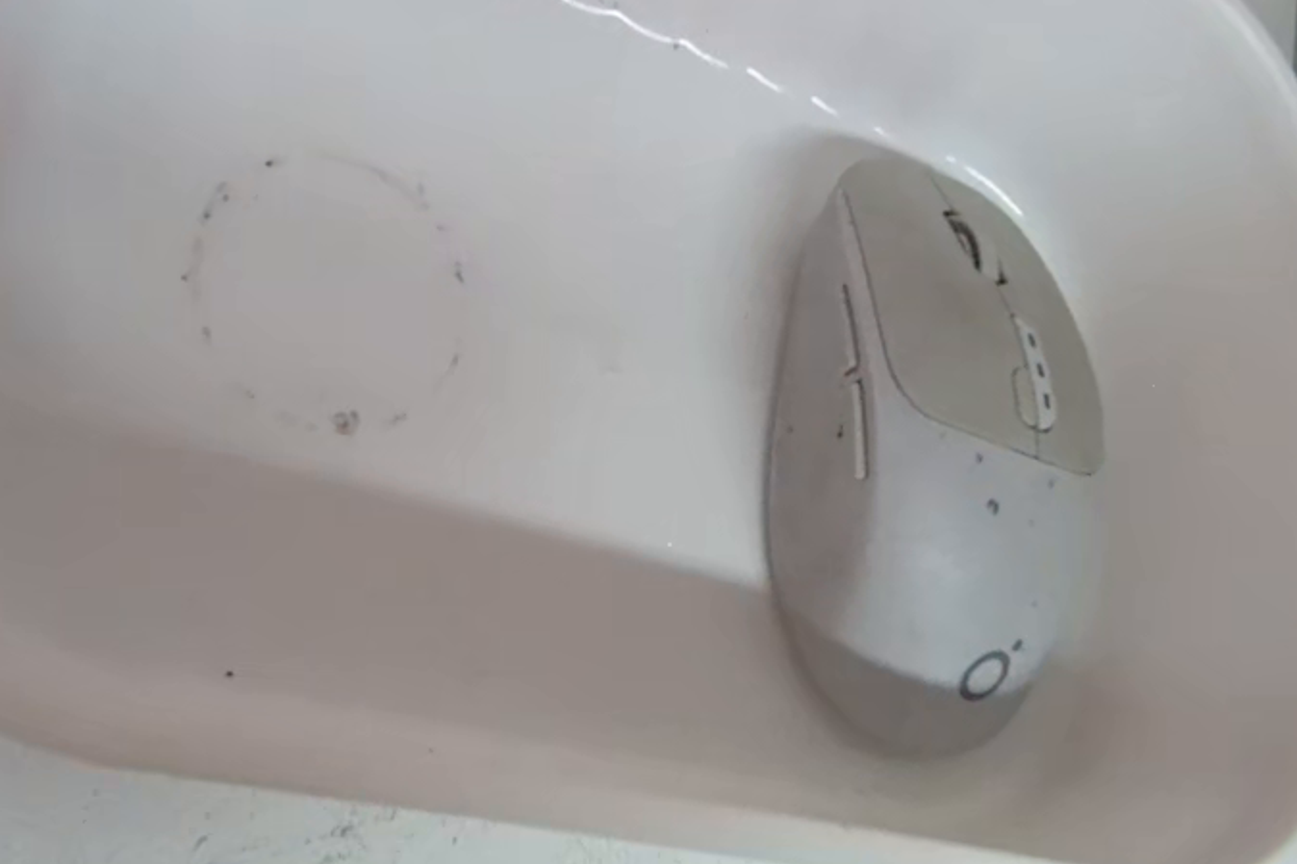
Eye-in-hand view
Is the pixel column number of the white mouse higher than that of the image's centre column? Yes.
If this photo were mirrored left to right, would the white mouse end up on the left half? Yes.
